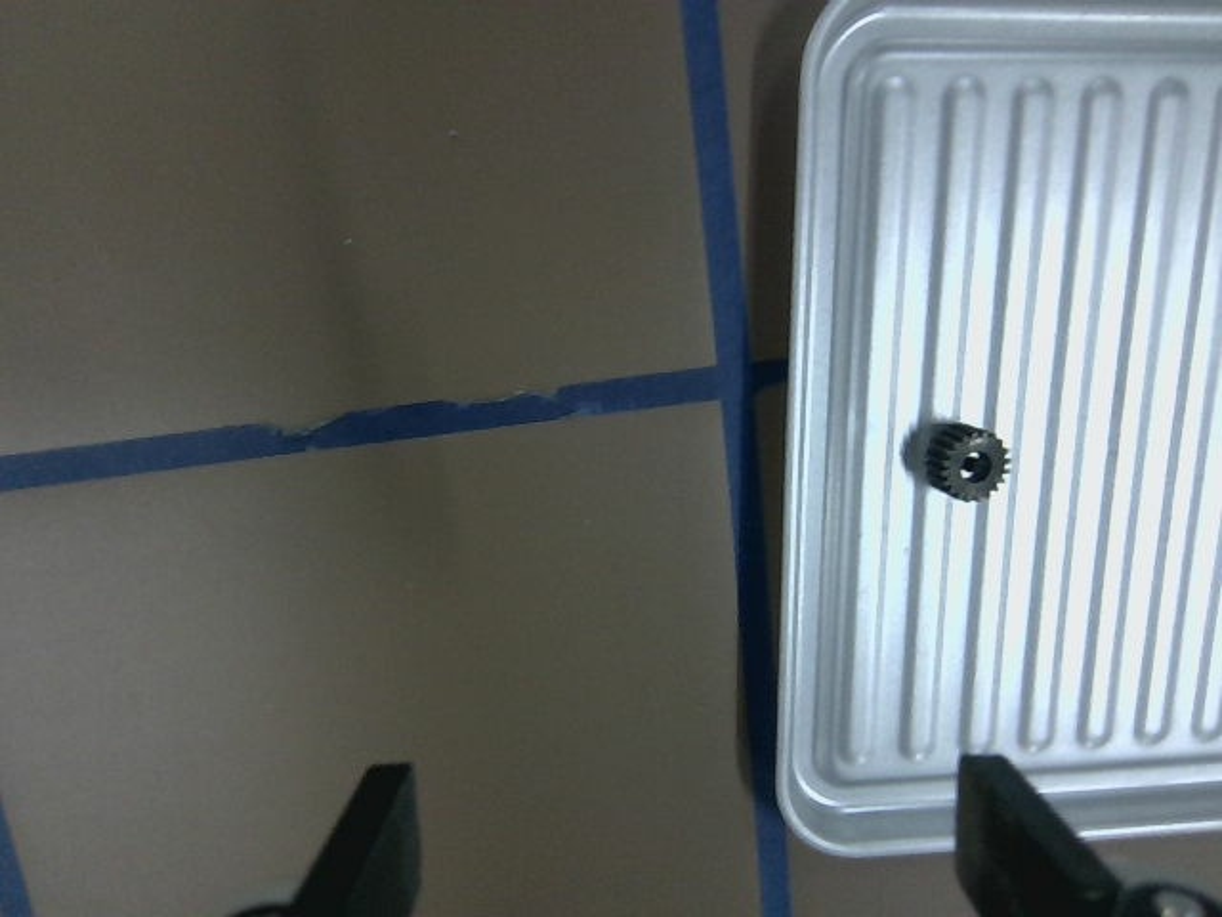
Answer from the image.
What distance is there between the ribbed silver tray at column 1007, row 258 and the gear at column 965, row 457? In cm, please. 5.8
Give me the width of the gear, please. In cm, please. 2.2
